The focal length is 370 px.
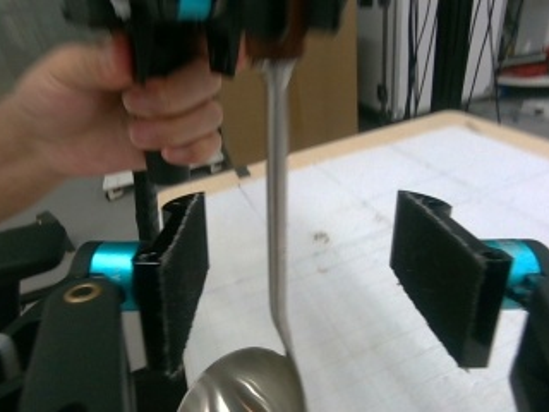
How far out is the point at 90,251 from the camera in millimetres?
79

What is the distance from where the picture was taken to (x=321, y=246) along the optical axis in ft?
1.328

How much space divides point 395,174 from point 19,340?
504 mm

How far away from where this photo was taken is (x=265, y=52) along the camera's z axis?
9.0cm

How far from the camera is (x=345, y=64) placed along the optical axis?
6.251ft

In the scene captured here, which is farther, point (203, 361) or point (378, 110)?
point (378, 110)

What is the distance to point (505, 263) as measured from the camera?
7.0cm

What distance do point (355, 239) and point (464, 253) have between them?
1.100ft

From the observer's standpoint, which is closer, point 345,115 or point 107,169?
point 107,169

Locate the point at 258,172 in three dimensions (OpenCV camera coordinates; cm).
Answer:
(-2.7, -5.5, 61.5)

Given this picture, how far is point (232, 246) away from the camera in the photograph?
42.7 cm

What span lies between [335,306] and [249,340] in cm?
8.0

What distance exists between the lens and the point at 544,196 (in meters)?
0.429

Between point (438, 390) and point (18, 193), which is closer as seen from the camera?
point (18, 193)

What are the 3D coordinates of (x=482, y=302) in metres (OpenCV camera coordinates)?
(0.040, 0.019, 0.073)

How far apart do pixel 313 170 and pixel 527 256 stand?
0.492 m

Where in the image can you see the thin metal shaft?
(277, 198)

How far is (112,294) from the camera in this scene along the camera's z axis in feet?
0.213
